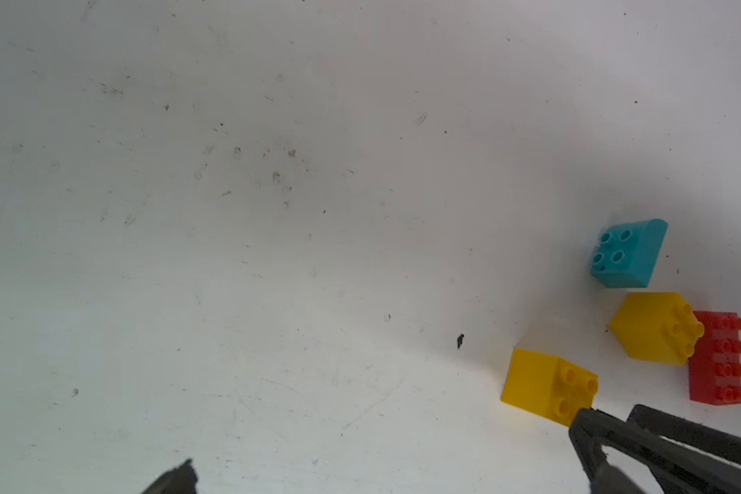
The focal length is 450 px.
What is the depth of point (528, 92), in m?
0.312
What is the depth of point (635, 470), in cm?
21.4
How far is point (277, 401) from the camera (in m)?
0.226
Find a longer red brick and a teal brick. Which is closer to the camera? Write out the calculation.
Longer red brick: at (717, 357), depth ≈ 33.6 cm
Teal brick: at (627, 253), depth ≈ 30.0 cm
Compare the depths: 30.0 < 33.6
Answer: teal brick
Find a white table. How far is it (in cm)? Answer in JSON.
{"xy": [108, 190], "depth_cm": 20.5}
